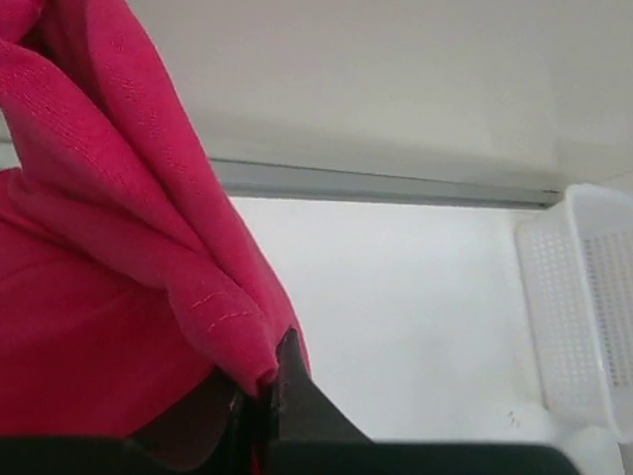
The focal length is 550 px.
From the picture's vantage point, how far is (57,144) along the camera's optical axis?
12.3 centimetres

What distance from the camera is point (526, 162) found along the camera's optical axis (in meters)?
0.760

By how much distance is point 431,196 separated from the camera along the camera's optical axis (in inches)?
29.00

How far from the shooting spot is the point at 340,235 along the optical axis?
0.603 meters

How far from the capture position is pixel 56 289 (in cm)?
15.5

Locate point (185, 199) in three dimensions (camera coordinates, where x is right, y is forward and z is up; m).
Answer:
(-0.031, 0.128, 0.009)

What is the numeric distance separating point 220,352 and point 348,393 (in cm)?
47.2

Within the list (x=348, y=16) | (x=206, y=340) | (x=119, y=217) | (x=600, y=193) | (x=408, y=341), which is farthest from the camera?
(x=600, y=193)

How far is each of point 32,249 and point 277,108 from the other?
31.4 cm

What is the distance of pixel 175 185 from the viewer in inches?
5.04

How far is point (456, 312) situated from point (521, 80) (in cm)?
32.9

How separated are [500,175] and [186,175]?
733mm

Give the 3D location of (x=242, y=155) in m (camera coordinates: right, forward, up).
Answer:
(-0.074, 0.551, 0.081)

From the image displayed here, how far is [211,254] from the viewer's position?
0.129 metres

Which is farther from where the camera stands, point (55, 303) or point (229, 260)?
point (55, 303)

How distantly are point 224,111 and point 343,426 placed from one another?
0.391m

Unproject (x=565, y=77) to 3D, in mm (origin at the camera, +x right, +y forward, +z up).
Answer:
(205, 472, 132)

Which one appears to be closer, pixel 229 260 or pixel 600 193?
pixel 229 260

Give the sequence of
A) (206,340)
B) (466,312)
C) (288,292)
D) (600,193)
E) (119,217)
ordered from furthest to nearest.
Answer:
(600,193) > (466,312) > (288,292) > (119,217) > (206,340)

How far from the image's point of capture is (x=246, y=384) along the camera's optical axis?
100mm

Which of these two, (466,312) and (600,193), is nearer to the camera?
(466,312)

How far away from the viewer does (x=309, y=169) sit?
0.612 metres

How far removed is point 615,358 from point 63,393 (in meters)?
0.961
